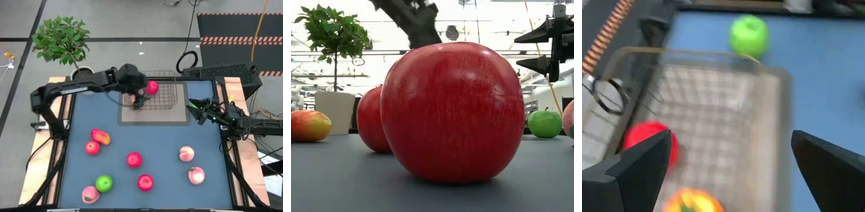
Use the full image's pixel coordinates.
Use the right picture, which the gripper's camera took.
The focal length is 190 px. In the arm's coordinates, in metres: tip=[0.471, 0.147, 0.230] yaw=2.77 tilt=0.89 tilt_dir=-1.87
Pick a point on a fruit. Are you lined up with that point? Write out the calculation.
Fruit: pixel (692, 199)
Going straight down, the gripper lands at: (734, 192)
Gap right in the picture ≈ -0.053 m
Gap up in the picture ≈ -0.016 m
Picture right, in the arm's axes = (cos(yaw), sin(yaw)) = (cos(2.77), sin(2.77)) = (-0.932, 0.363)
Picture up, in the arm's axes = (-sin(yaw), cos(yaw)) = (-0.363, -0.932)
Move = gap right · picture right + gap up · picture up = -0.053 · (-0.932, 0.363) + (-0.016) · (-0.363, -0.932) = (0.055, -0.004) m
New position = tip + move = (0.471, 0.147) + (0.055, -0.004) = (0.526, 0.143) m
Length of the move = √(0.055² + (-0.004)²) = 0.055 m
Lined up (within 0.02 m)? 0.055 ≥ 0.02, so no
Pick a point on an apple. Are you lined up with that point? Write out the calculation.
Apple: pixel (642, 131)
Going straight down, the gripper lands at: (734, 192)
Gap right in the picture ≈ -0.131 m
Gap up in the picture ≈ 0.075 m
Picture right, in the arm's axes = (cos(yaw), sin(yaw)) = (cos(2.77), sin(2.77)) = (-0.932, 0.363)
Picture up, in the arm's axes = (-sin(yaw), cos(yaw)) = (-0.363, -0.932)
Move = gap right · picture right + gap up · picture up = -0.131 · (-0.932, 0.363) + 0.075 · (-0.363, -0.932) = (0.095, -0.117) m
New position = tip + move = (0.471, 0.147) + (0.095, -0.117) = (0.566, 0.030) m
Length of the move = √(0.095² + (-0.117)²) = 0.151 m
Lined up (within 0.02 m)? 0.151 ≥ 0.02, so no
